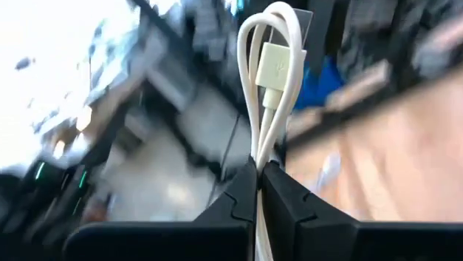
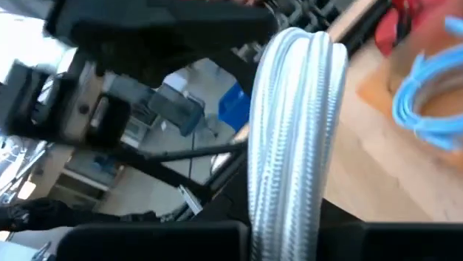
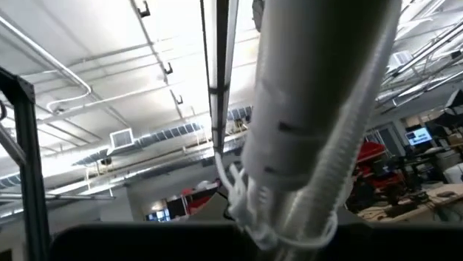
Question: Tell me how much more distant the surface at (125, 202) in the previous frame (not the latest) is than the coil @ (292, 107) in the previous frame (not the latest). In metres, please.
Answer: 4.106 m.

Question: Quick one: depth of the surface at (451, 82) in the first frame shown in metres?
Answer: 0.475 m.

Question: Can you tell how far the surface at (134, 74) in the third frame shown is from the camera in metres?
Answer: 2.930 m.

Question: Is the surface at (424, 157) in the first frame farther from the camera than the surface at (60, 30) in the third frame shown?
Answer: No.

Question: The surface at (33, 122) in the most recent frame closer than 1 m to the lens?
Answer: Yes.

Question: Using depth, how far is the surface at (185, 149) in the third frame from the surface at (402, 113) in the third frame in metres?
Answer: 4.265 m.

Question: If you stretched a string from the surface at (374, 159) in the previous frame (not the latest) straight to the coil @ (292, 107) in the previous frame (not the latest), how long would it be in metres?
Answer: 0.368 m.

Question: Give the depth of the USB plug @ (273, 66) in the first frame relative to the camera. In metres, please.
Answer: 0.096 m.

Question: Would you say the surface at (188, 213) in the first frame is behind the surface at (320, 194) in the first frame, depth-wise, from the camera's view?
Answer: Yes.

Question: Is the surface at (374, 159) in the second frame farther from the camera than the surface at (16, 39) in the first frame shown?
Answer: No.

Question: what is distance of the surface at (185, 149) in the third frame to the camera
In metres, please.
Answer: 4.720 m.

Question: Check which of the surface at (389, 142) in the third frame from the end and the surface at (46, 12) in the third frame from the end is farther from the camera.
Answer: The surface at (46, 12) in the third frame from the end.

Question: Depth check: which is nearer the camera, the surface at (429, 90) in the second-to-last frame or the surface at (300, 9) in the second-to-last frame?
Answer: The surface at (429, 90) in the second-to-last frame.

